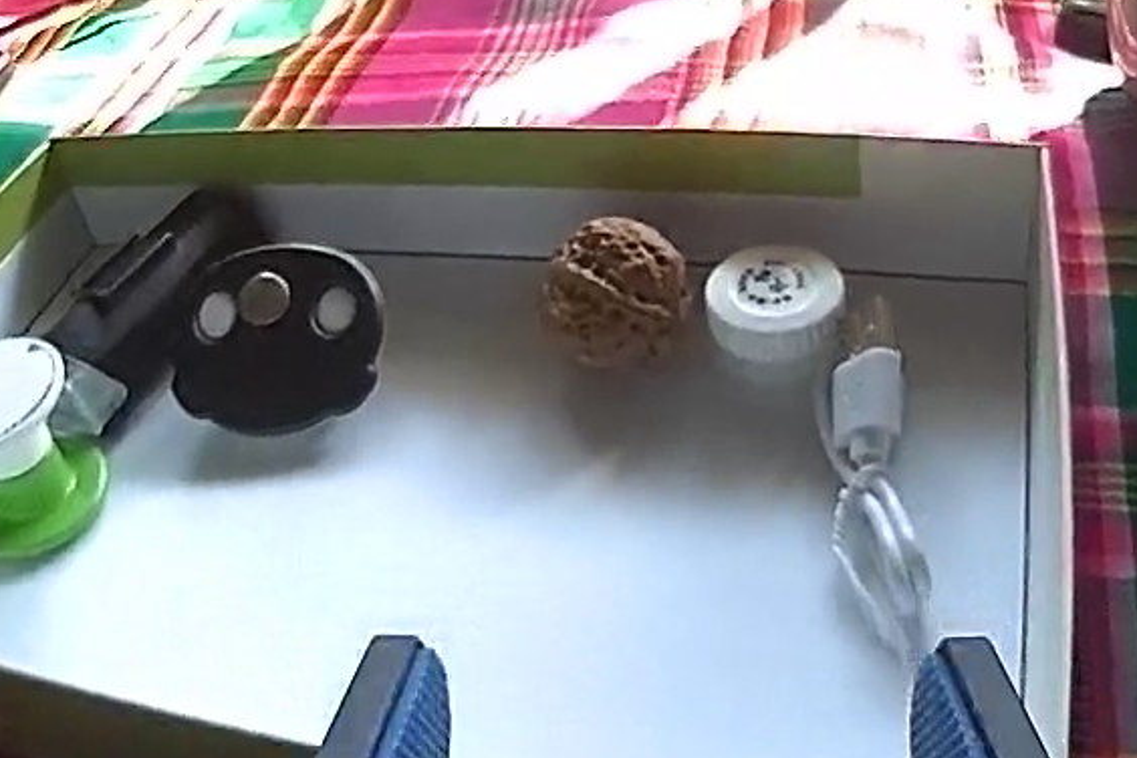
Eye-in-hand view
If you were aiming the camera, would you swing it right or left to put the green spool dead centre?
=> Left.
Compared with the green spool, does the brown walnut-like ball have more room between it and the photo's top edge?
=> No.
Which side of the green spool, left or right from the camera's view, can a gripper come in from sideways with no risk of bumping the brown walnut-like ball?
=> Left.
